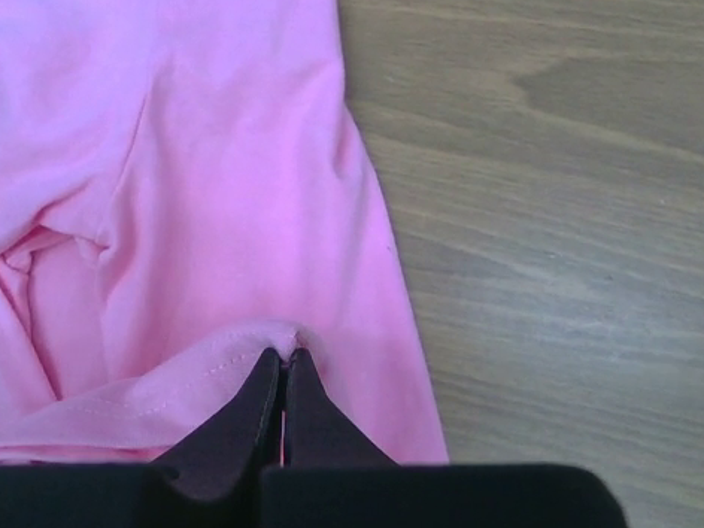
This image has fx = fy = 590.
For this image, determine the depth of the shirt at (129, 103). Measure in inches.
7.8 in
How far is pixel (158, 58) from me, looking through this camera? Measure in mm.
205 mm
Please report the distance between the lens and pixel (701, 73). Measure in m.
0.225 m
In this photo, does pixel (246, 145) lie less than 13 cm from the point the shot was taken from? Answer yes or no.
no
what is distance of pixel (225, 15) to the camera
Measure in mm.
211 mm
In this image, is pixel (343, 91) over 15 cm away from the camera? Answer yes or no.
yes
